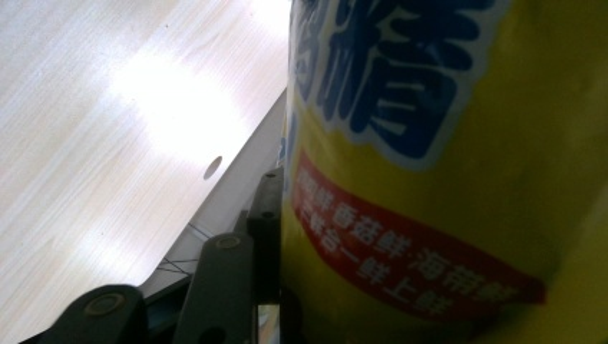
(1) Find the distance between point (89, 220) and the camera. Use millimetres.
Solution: Approx. 316mm.
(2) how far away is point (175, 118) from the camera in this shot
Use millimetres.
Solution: Approx. 341mm.
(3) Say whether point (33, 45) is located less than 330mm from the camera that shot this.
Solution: Yes.
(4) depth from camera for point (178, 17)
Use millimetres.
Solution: Approx. 253mm.
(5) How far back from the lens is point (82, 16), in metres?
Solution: Approx. 0.179m.
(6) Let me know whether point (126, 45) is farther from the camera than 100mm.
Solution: Yes.
